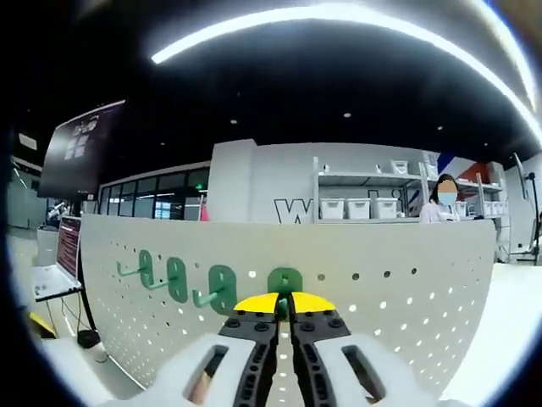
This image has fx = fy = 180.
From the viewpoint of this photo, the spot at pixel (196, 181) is 11.0 feet away.
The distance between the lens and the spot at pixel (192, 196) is 11.0 feet.
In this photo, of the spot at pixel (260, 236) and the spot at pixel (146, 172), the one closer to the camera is the spot at pixel (260, 236).
